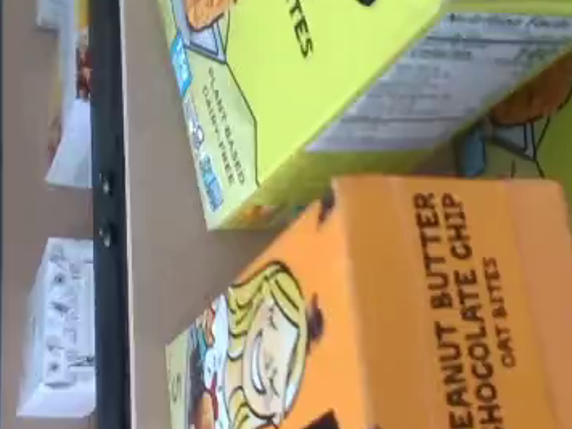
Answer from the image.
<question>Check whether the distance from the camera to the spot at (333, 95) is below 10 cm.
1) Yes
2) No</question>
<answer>2</answer>
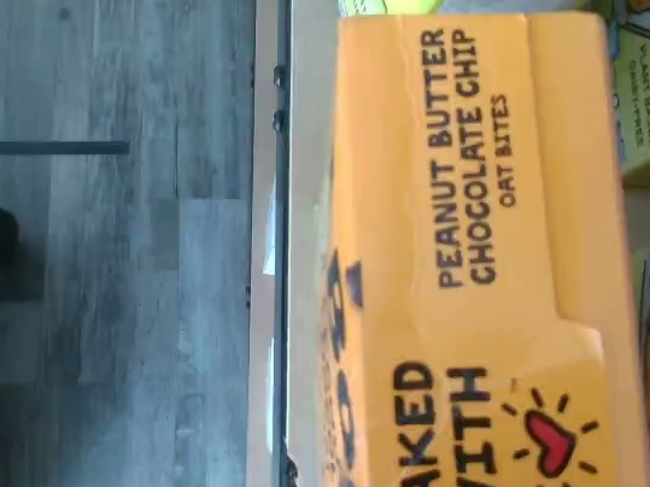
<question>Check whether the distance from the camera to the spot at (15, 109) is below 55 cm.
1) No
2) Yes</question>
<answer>1</answer>
